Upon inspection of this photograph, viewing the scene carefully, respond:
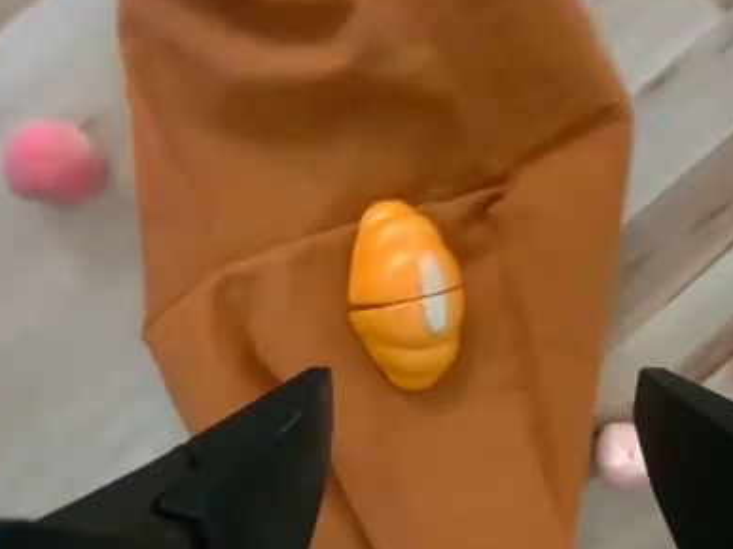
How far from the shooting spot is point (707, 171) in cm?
26.9

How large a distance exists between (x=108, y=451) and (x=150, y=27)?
18.0 centimetres

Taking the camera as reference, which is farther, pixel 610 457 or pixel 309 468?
pixel 610 457

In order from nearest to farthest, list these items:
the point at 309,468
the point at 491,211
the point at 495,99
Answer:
the point at 309,468 → the point at 495,99 → the point at 491,211

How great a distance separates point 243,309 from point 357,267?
0.159 ft

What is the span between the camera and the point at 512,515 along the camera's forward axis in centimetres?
25.2

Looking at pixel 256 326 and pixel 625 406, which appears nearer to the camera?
pixel 256 326

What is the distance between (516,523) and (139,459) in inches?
6.65

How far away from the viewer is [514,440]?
0.252 m

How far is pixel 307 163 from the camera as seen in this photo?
10.05 inches

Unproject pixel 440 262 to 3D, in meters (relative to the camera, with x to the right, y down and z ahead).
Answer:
(0.029, -0.005, 0.233)

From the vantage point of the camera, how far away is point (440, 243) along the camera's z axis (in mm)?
239

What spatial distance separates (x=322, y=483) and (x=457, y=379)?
0.542 ft

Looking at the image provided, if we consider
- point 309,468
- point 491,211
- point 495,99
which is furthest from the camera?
point 491,211

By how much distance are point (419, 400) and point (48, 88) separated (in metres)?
0.196

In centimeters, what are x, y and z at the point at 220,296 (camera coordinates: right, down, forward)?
(-5.6, 0.9, 24.9)

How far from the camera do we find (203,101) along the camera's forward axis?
253 mm

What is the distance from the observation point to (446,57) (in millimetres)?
233

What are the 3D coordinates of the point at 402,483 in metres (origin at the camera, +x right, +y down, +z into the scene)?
(0.015, 0.083, 0.242)

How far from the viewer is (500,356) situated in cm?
25.6

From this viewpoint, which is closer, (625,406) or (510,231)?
(510,231)

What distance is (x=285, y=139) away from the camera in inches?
9.98

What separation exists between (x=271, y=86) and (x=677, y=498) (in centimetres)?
21.0
